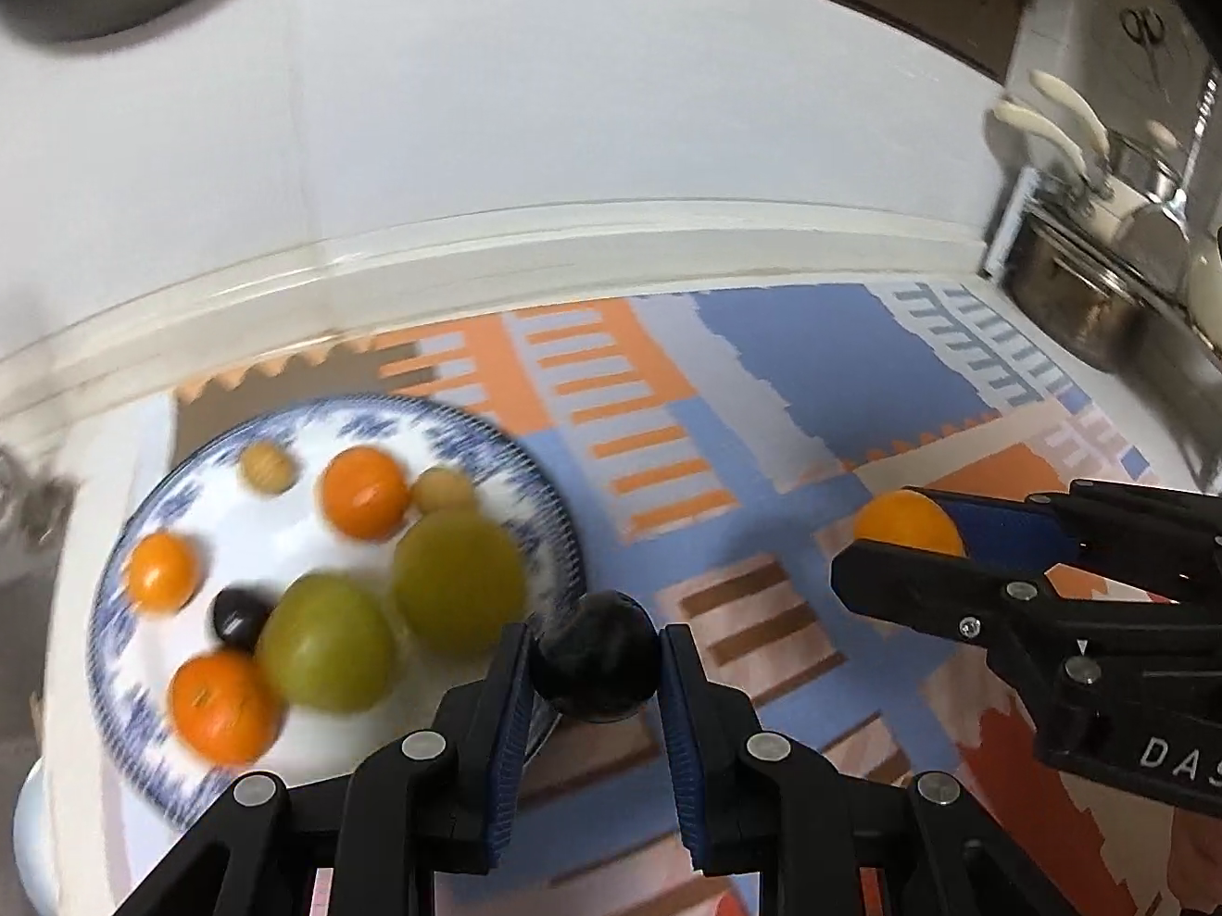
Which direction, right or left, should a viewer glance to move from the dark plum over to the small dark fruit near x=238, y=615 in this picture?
left
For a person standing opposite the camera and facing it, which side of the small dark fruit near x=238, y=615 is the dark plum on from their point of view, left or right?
left
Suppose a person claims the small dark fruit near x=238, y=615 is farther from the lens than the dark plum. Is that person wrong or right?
right
